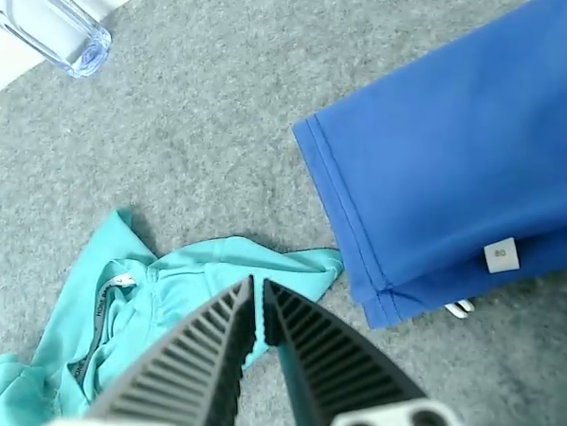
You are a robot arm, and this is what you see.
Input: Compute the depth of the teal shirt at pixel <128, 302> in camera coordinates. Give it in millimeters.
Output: Close to 307 millimeters.
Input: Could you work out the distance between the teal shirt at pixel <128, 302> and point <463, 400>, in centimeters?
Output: My estimate is 22.3 centimeters.
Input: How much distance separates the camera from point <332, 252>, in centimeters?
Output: Its depth is about 26.5 centimeters.
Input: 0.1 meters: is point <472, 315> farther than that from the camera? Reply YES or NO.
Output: YES
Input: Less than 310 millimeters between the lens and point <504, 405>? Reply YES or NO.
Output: YES
